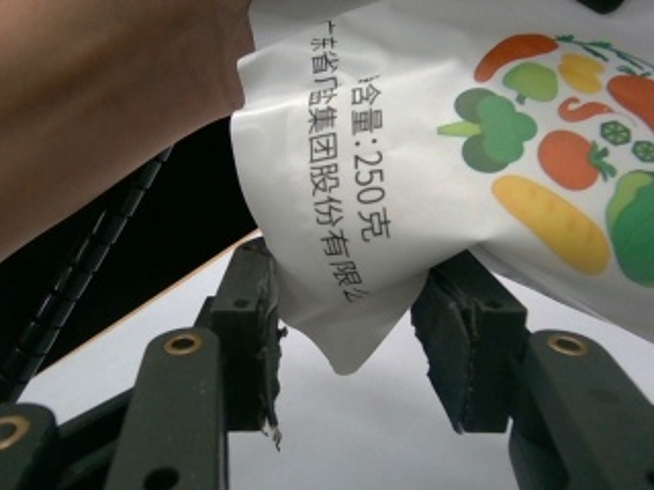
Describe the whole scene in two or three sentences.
A white package printed with Chinese text and colourful cartoon vegetables is at the open jaws of a dark gripper. Part of a person's arm or hand is at the upper left. Below is a pale surface, with a black area and a dark, spiral-wrapped cable on the left.
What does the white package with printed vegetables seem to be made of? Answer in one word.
Plastic
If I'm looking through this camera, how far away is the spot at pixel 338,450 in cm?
21.4 centimeters
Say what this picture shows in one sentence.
A white package decorated with vegetable drawings and Chinese writing is positioned at the jaws of a dark gripper, with part of a person's arm or hand nearby.
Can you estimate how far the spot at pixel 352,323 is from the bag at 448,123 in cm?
4.7 centimeters
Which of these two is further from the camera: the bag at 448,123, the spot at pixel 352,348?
the spot at pixel 352,348
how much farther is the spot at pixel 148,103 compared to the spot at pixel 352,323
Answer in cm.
4.7 centimeters
